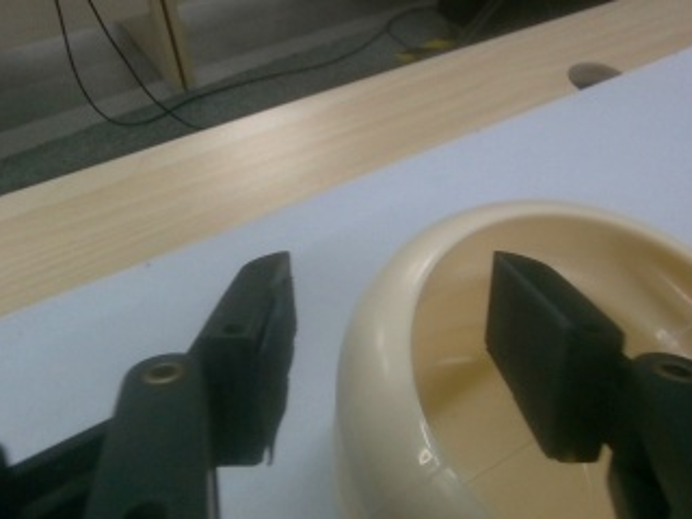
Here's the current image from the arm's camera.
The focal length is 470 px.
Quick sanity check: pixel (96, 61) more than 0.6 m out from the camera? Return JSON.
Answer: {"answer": true}
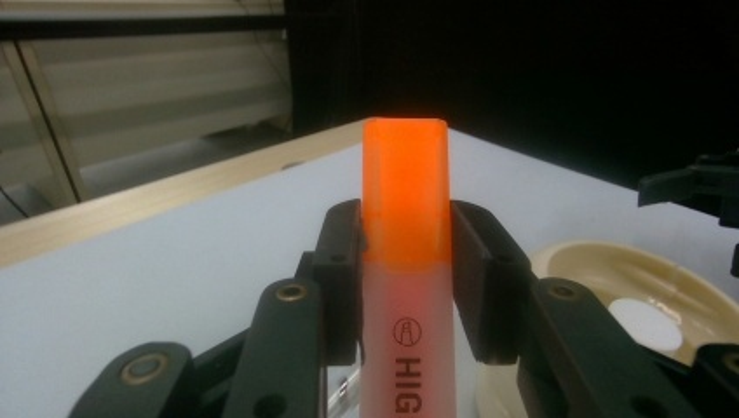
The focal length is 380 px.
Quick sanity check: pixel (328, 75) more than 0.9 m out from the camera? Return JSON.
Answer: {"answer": true}
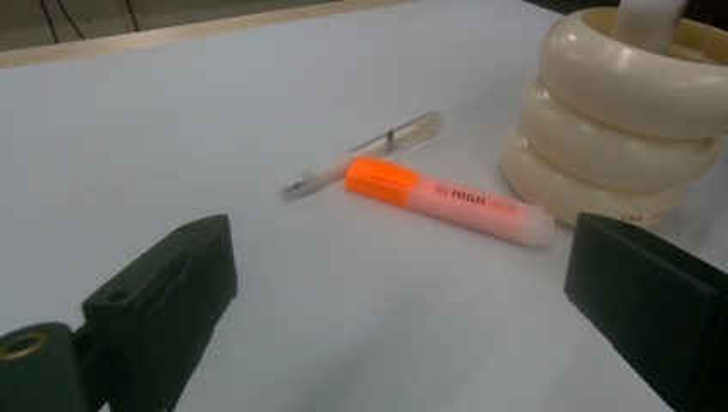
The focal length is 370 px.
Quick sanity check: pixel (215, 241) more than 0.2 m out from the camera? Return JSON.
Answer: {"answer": false}
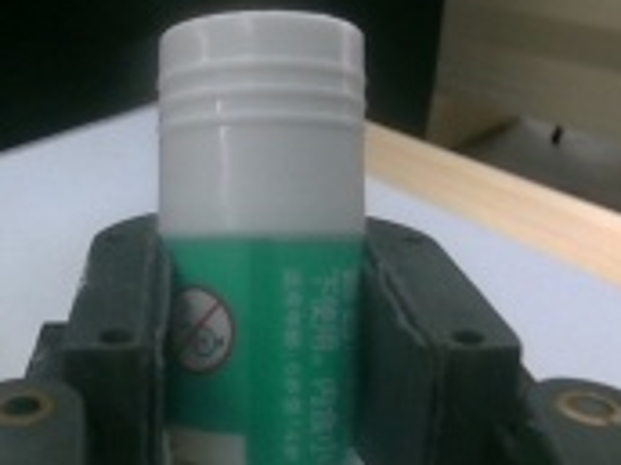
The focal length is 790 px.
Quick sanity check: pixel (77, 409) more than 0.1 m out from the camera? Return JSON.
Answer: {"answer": false}
